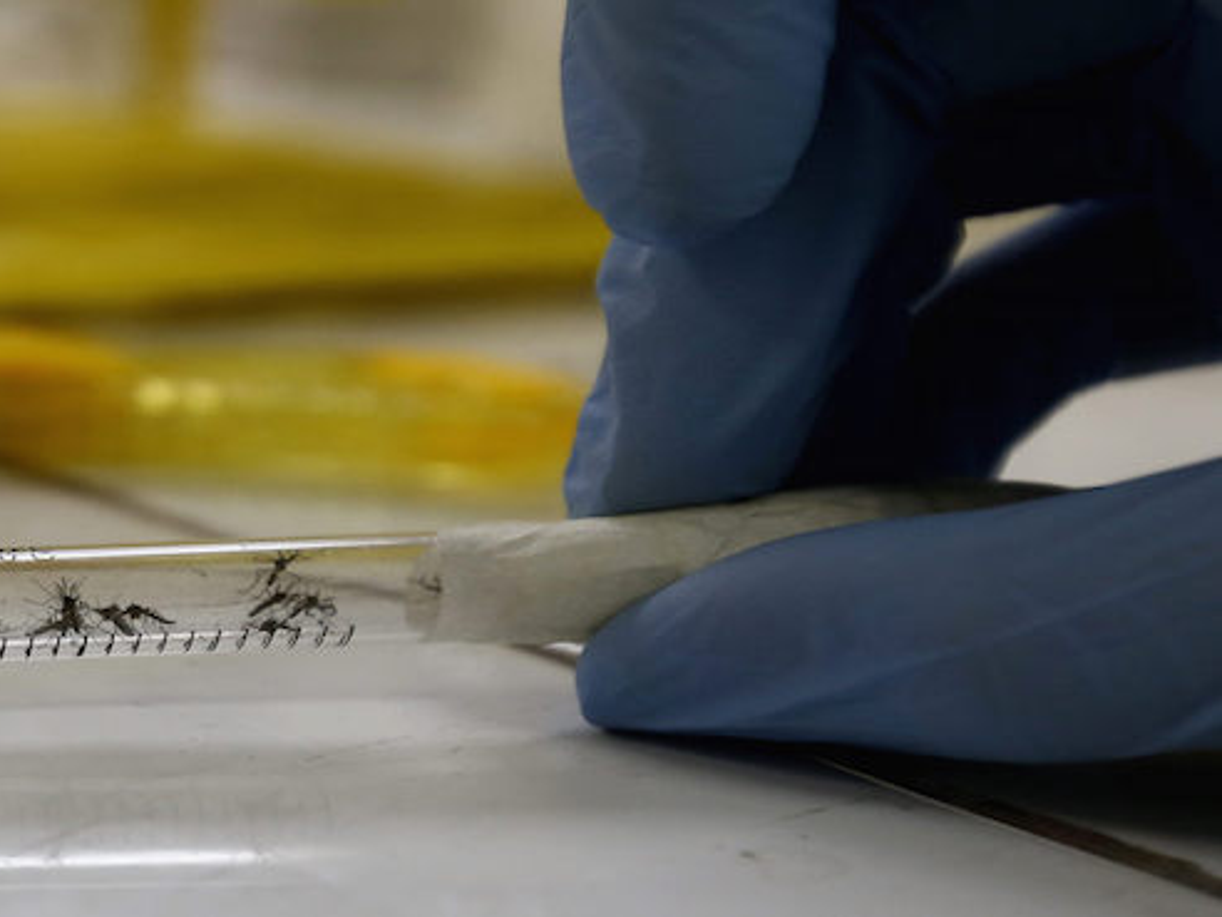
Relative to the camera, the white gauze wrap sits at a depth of 27.8 centimetres.
